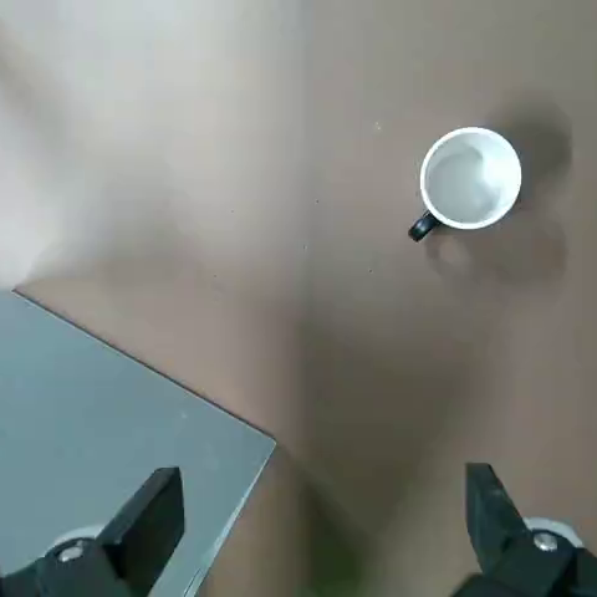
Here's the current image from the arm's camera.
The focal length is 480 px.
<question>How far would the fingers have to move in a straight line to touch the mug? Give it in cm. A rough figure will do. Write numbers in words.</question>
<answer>Forty-five centimetres</answer>
